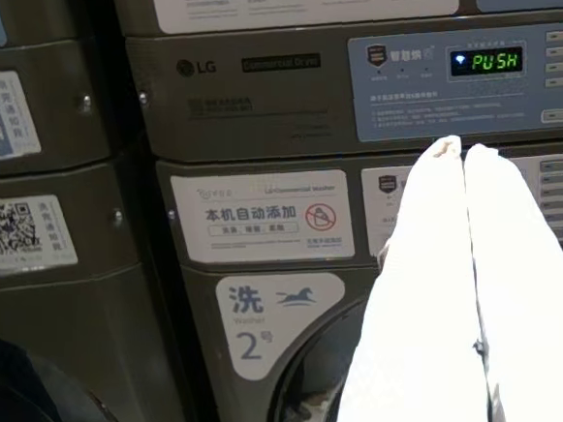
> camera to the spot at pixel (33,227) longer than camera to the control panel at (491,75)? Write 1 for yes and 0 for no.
1
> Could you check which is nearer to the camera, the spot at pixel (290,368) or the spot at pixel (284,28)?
The spot at pixel (284,28).
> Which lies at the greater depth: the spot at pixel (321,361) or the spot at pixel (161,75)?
The spot at pixel (321,361).
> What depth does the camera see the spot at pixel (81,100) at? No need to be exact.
709 millimeters.
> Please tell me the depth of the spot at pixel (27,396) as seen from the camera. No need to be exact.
878 millimeters.
